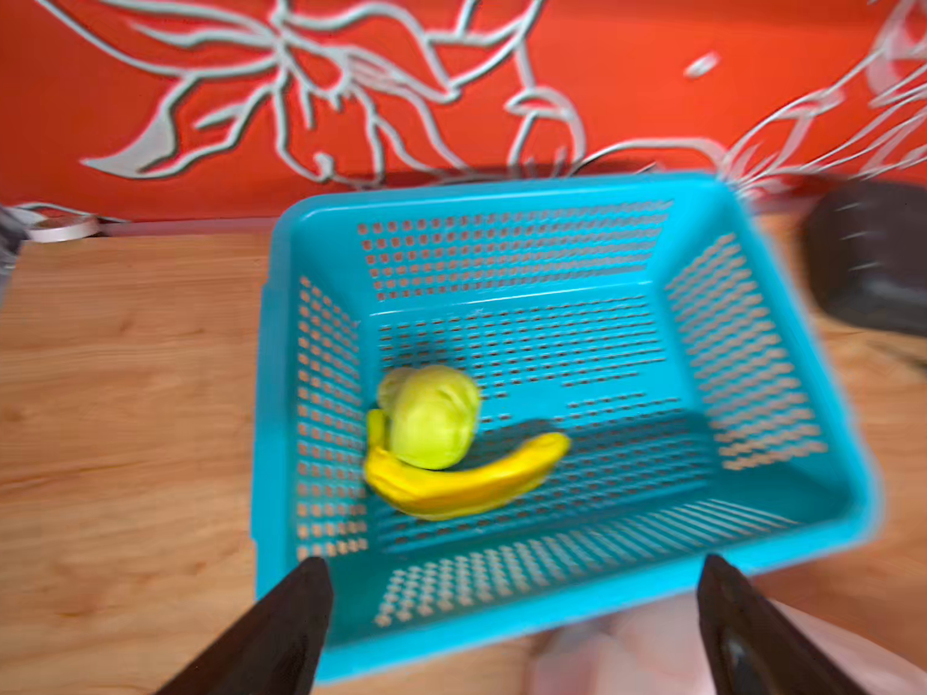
OK, so which way does the banana at 469,484 need to be slid to line up with the gripper, left or right in this view? right
To line up sideways with the pale green fruit at 431,418, should the gripper move to the left or to the right? left
